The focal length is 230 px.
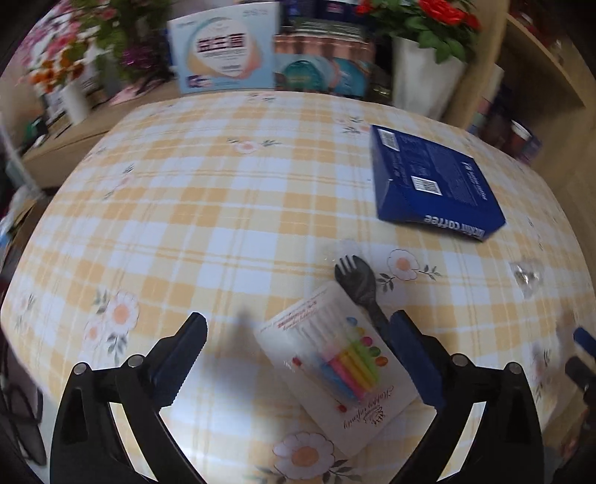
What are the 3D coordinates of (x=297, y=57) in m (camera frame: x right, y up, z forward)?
(0.003, 0.371, 0.335)

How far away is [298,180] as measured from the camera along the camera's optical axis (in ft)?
0.744

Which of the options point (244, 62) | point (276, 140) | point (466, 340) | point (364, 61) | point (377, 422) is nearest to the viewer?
point (377, 422)

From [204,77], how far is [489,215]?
0.642 m

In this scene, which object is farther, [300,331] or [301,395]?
[300,331]

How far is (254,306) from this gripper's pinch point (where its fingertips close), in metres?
0.039

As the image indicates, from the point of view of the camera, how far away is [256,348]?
13.9 centimetres

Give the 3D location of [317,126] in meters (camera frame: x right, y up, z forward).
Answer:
(0.030, 0.173, 0.294)

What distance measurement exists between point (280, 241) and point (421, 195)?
0.415 feet

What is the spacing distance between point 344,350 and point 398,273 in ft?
0.255

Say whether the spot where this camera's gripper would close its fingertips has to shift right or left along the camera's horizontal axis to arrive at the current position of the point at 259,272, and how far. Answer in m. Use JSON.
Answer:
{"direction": "left", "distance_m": 0.027}

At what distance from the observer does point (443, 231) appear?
0.660ft

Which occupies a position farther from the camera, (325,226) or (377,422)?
(325,226)

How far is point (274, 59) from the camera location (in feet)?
1.138

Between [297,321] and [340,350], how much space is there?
0.036 metres

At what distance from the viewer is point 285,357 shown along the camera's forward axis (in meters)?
0.137

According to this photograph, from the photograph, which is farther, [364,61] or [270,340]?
[364,61]

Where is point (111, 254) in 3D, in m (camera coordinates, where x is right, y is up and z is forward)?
(-0.178, -0.007, 0.168)

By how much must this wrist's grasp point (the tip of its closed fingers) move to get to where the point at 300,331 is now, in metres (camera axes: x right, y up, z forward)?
(0.003, -0.022, 0.017)

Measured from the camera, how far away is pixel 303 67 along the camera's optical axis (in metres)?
0.351

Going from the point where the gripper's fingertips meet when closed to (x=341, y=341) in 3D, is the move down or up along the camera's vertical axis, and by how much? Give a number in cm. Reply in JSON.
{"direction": "down", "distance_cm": 2.9}

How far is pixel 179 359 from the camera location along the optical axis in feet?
0.241

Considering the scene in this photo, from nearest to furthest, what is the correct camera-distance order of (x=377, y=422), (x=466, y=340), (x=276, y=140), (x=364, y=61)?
(x=377, y=422), (x=466, y=340), (x=276, y=140), (x=364, y=61)

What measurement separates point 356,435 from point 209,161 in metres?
0.294

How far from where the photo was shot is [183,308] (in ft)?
0.492

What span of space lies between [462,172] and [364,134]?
0.149m

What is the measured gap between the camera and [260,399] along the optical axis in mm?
121
